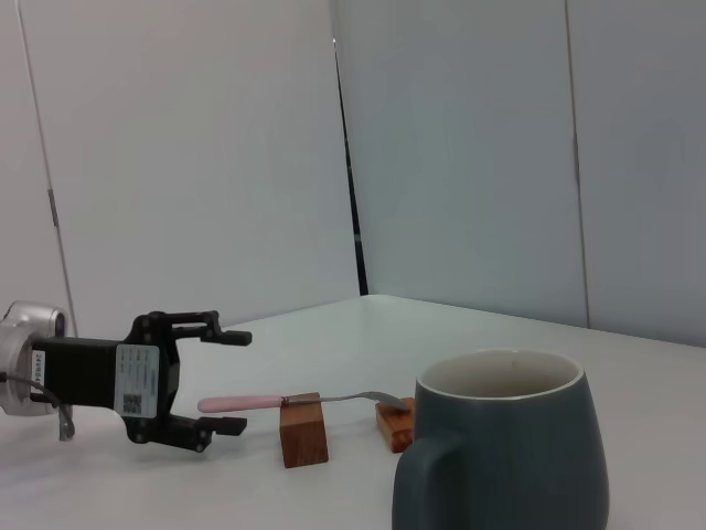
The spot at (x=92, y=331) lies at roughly 0.846 m from the camera.
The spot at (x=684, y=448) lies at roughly 0.418 m from the camera.
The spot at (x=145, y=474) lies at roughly 0.465 m from the camera.
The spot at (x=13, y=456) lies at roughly 0.525 m from the camera.
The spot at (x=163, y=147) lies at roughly 0.871 m from the camera.
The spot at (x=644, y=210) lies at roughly 0.636 m from the camera.
